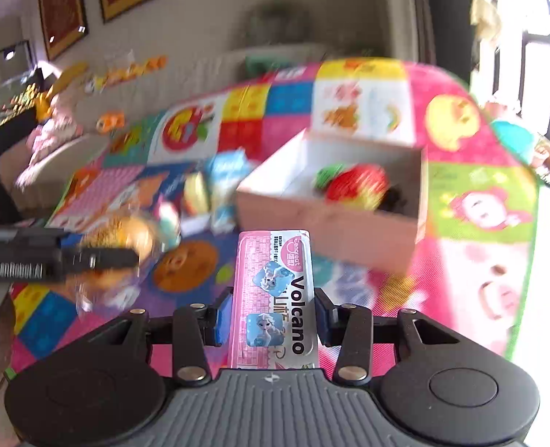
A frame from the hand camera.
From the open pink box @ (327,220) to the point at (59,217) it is 64.3 centimetres.
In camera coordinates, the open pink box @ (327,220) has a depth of 25.8 centimetres.
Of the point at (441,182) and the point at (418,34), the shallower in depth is the point at (441,182).
